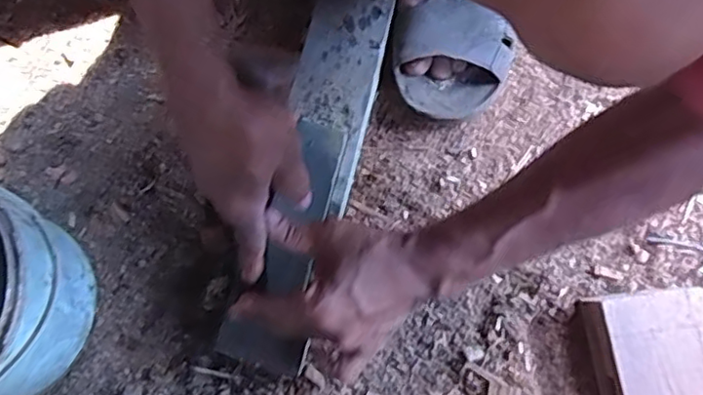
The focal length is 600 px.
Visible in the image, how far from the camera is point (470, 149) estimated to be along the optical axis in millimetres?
597

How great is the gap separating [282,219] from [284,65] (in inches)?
4.84

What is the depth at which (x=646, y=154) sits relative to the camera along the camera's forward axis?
14.82 inches

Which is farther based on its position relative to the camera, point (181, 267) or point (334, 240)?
point (181, 267)

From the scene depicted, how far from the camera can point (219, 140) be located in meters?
0.380

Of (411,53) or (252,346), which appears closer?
(252,346)

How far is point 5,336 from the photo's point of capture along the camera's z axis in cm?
38.5

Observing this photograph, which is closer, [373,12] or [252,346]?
[252,346]

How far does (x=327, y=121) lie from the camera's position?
0.563m

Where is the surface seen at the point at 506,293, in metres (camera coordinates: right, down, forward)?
(0.138, 0.084, 0.575)

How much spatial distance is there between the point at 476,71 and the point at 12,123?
0.475 metres

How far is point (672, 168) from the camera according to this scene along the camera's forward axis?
36.9 cm

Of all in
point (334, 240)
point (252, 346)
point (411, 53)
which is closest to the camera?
point (334, 240)

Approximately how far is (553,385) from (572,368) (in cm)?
2.4

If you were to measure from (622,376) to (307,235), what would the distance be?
284 millimetres

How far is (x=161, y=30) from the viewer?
356 mm

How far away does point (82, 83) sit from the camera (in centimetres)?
60.2

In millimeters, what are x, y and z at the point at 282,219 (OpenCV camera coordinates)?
(-55, 17, 470)

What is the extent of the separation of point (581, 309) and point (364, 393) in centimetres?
21.0

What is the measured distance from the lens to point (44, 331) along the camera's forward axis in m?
0.444

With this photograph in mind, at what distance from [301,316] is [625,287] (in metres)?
0.315

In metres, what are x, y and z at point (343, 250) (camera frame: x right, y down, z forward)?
(-0.007, 0.038, 0.455)

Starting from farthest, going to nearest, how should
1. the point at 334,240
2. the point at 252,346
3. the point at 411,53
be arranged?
the point at 411,53, the point at 252,346, the point at 334,240
